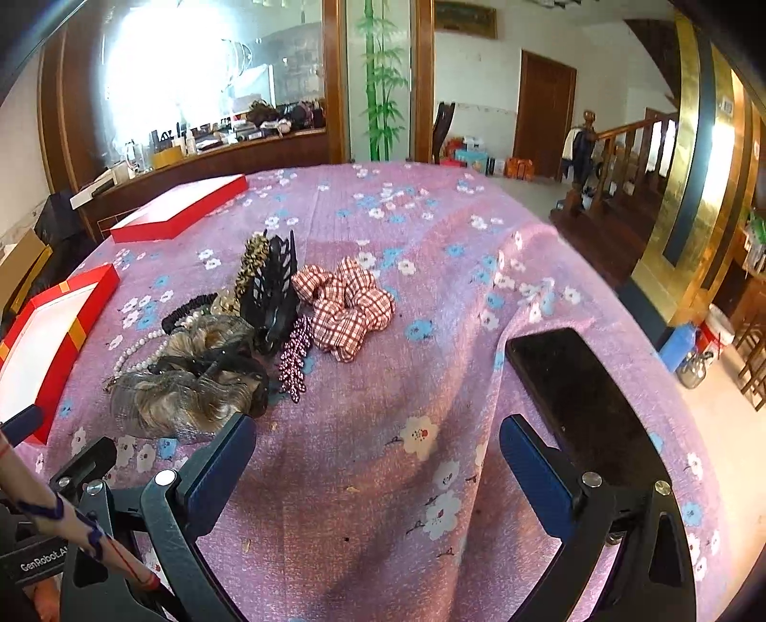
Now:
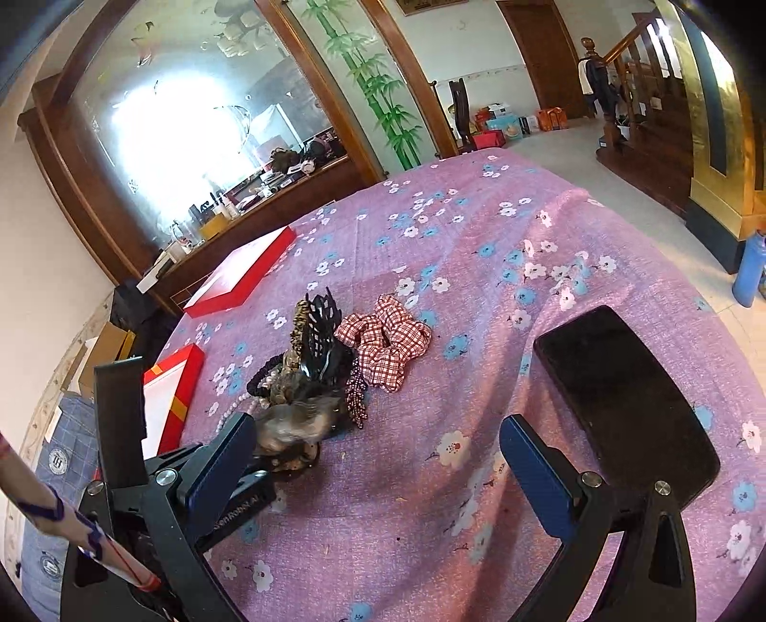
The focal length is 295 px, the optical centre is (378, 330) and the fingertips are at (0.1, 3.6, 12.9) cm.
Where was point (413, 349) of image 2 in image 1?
[379, 318]
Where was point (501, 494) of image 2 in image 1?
[476, 492]
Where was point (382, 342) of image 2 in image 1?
[343, 303]
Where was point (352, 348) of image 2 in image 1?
[305, 301]
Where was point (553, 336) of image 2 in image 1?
[524, 342]
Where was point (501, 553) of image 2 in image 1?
[474, 559]
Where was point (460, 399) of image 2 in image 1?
[427, 382]
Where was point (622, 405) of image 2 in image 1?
[587, 418]
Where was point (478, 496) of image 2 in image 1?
[460, 492]
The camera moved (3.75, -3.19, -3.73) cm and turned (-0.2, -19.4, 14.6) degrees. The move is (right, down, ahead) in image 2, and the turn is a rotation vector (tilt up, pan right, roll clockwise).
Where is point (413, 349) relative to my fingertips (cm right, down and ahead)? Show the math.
Same point in image 1: (379, 318)
Lens distortion: small
With the camera's turn undone = (379, 318) rotated by (0.2, 19.4, -14.6) degrees = (478, 303)
Parallax in x = 478 − 413 = 65 px
Pixels from centre = 478 − 378 = 100 px
Depth = (focal length × move right − pixels from centre × move ahead) ÷ parallax = (295 × 3.75 − 100 × (-3.73)) ÷ 65 = (1106.25 − (-373)) ÷ 65 = 1479.25 ÷ 65 = 22.8 cm
Right of the camera = (x − centre x) × depth ÷ focal length = (413 − 378) × 22.8 ÷ 295 = 2.7 cm
Down from the camera = (y − centre y) × depth ÷ focal length = (349 − 330) × 22.8 ÷ 295 = 1.5 cm
Offset = (right, down, depth) − fingertips = (2.7, 1.5, 22.8) − (0.1, 3.6, 12.9) = (2.6, -2.1, 9.9) cm
Between the fingers? no
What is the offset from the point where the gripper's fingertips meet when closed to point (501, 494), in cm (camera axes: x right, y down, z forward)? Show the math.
Same point in image 1: (476, 492)
Lens distortion: large, but it has little effect on this depth
With the camera's turn undone = (476, 492) rotated by (0.2, 19.4, -14.6) degrees = (656, 477)
Parallax in x = 656 − 501 = 155 px
Pixels from centre = 656 − 378 = 278 px
Depth = (focal length × move right − pixels from centre × move ahead) ÷ parallax = (295 × 3.75 − 278 × (-3.73)) ÷ 155 = (1106.25 − (-1036.94)) ÷ 155 = 2143.19 ÷ 155 = 13.8 cm
Right of the camera ≈ 7.0 cm
Down from the camera ≈ 9.3 cm
Offset = (right, down, depth) − fingertips = (7.0, 9.3, 13.8) − (0.1, 3.6, 12.9) = (6.9, 5.7, 0.9) cm
Between the fingers? no
